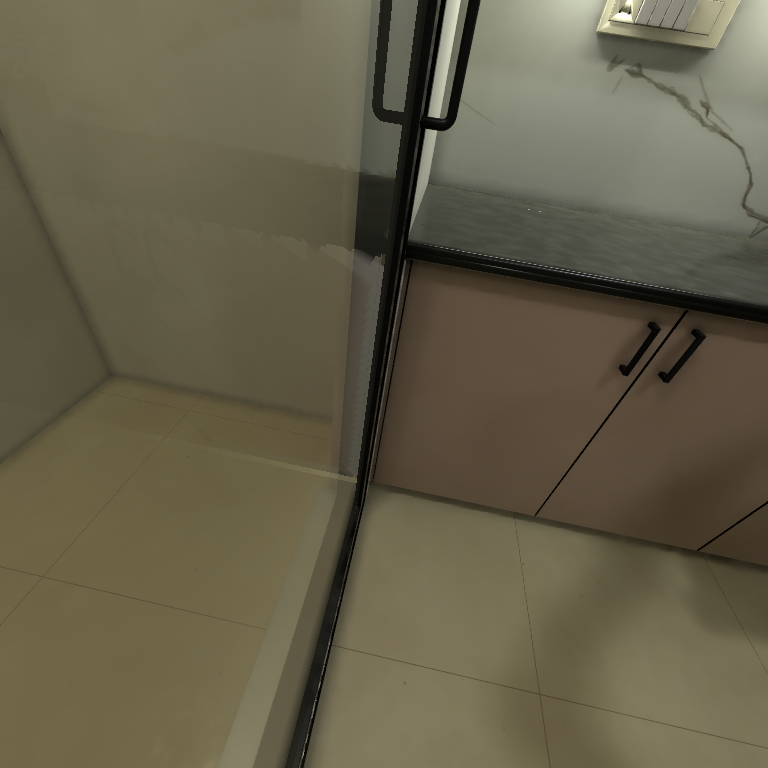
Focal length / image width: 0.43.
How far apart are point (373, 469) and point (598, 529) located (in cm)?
70.5

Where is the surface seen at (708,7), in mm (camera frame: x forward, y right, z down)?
(787, 724, -841)

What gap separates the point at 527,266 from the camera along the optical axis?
0.615 meters

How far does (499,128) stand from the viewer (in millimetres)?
983

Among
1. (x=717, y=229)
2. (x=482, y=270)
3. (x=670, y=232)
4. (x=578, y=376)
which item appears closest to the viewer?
(x=482, y=270)

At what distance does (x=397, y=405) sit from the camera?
35.01 inches

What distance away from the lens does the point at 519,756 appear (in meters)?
0.719

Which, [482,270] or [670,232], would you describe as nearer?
[482,270]

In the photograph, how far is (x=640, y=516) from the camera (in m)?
1.001

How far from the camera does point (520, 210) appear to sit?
95.3 cm

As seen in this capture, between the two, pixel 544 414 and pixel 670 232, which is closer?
pixel 544 414

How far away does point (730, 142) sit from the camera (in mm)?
925

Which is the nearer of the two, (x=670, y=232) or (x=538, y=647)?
(x=538, y=647)

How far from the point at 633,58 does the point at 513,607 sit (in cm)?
141.5

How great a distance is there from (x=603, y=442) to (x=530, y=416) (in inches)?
7.65

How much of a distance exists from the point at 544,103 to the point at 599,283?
2.161 ft

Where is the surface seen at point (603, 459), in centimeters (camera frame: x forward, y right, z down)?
(89.0, 55.4, 19.1)

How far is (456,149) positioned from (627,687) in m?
1.460

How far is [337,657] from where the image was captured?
2.648 ft

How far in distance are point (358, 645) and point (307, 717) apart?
6.92 inches

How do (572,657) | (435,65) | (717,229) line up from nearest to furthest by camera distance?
(435,65), (572,657), (717,229)

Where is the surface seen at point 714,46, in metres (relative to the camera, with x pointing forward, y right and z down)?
(0.822, 0.771, -0.787)

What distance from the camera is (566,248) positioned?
0.718 metres
